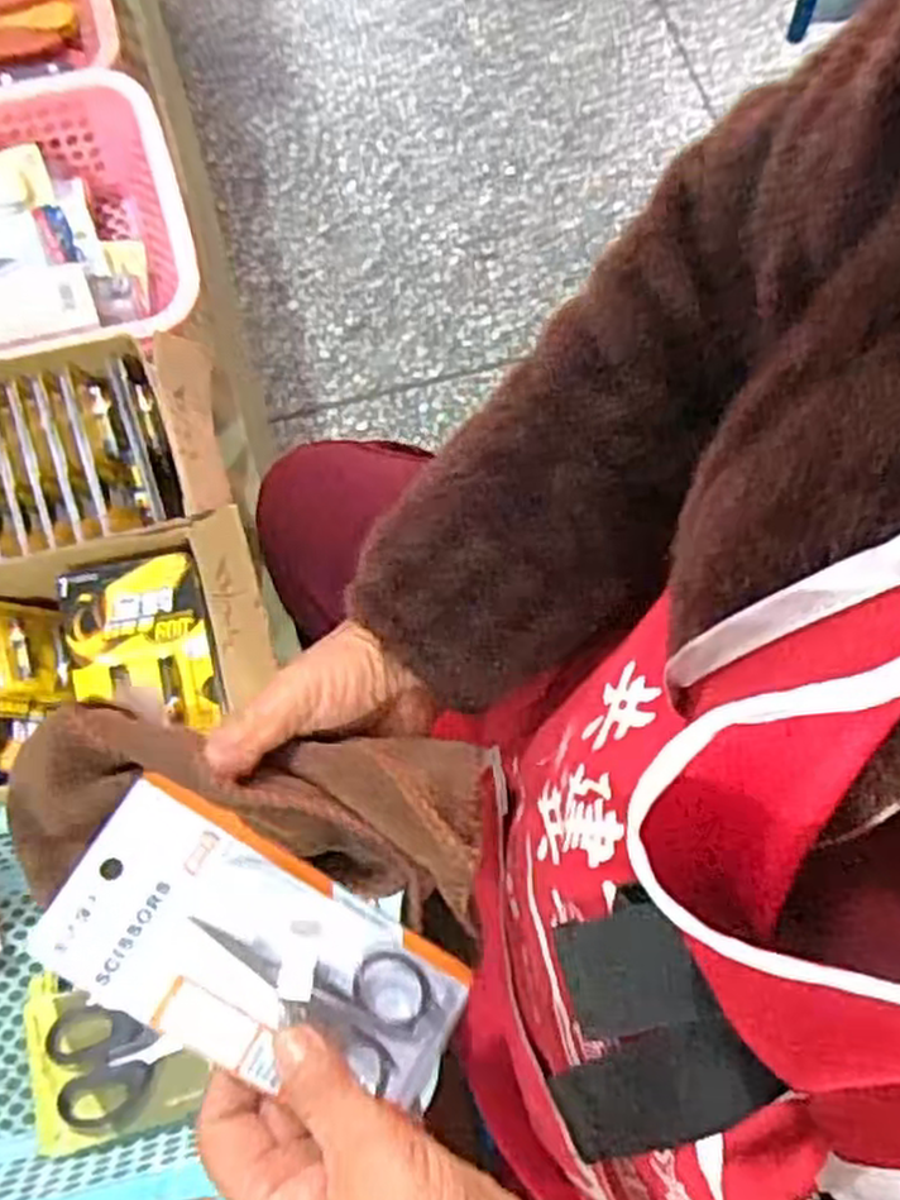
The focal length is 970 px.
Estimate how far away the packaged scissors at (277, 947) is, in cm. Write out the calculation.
Opposite edges: (78, 864), (443, 1060)
Physical span parallel to the image plane ≈ 15.1 cm
Span in pixels = √((443 − 78)² + (1060 − 864)²) = 414 px
Distance from the camera = focal length × physical span / span in pixels = 970 × 15.1 / 414 = 35.4 cm
